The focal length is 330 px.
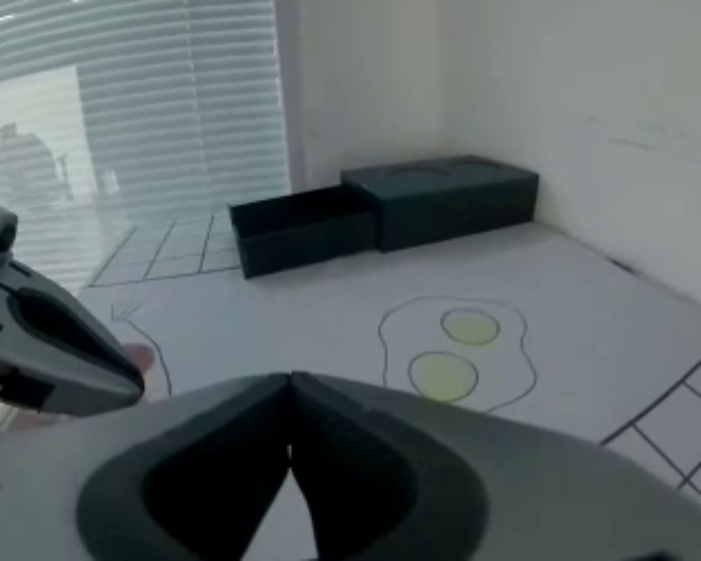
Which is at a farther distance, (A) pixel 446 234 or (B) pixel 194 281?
(A) pixel 446 234

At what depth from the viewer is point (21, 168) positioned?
1.285ft

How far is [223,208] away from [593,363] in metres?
0.544

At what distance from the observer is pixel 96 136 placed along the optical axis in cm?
42.4

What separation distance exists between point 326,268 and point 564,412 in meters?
0.249

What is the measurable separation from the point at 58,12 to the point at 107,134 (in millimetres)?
233

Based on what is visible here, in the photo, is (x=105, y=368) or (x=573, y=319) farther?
(x=573, y=319)

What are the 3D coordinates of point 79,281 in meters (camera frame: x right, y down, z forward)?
(-0.506, 0.022, 0.516)

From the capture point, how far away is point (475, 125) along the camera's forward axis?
0.502 metres

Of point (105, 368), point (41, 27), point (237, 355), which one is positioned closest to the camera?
point (105, 368)

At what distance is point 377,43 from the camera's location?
47.6cm

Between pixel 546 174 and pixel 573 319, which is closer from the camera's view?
pixel 573 319

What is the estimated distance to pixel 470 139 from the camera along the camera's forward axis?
1.706ft

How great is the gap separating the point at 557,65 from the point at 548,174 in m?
0.137

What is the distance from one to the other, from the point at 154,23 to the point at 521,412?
2.153ft

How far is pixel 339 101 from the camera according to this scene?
19.84 inches

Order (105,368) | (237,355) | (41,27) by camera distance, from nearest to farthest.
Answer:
(105,368)
(237,355)
(41,27)

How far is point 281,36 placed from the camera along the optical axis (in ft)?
1.417

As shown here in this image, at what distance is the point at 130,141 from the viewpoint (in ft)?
1.470

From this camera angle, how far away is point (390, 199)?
0.356 m

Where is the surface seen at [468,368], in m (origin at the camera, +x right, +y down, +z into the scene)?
(0.083, 0.062, 0.238)

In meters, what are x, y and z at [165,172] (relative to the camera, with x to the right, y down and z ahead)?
(-0.311, -0.176, 0.491)

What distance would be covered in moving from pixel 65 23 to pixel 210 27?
0.252 meters
